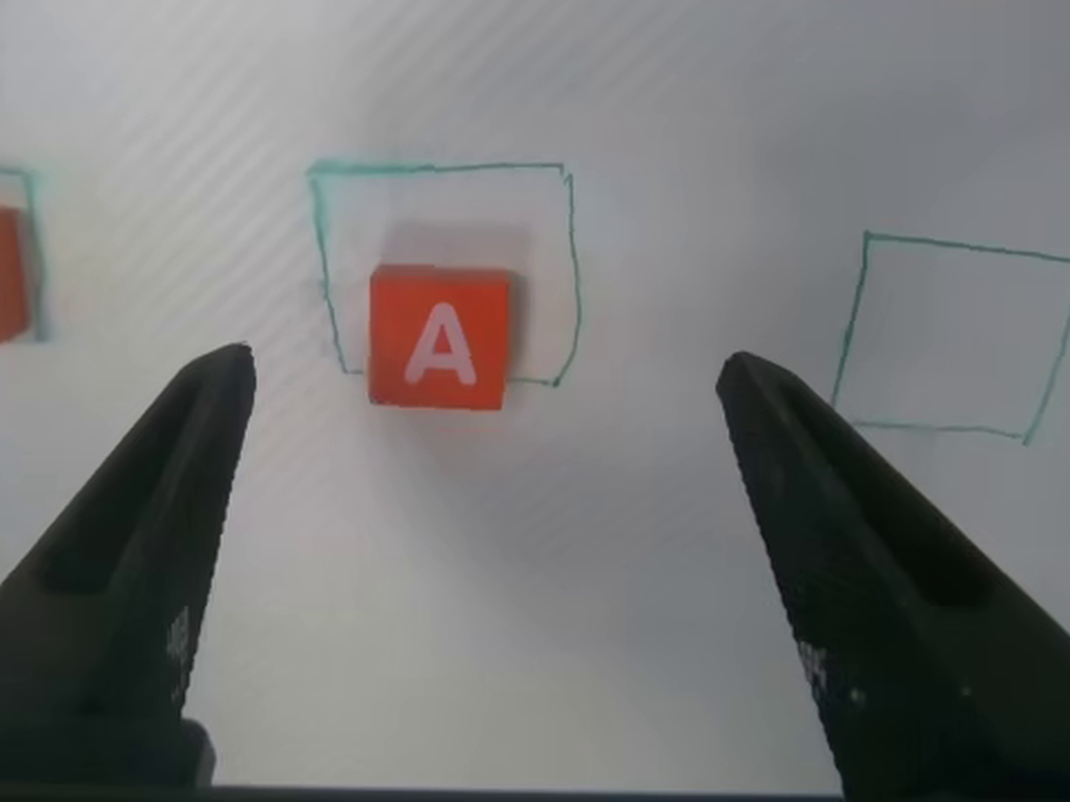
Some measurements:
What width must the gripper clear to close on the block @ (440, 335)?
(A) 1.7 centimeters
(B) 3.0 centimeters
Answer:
(B) 3.0 centimeters
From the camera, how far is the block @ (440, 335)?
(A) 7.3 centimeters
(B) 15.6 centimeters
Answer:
(B) 15.6 centimeters
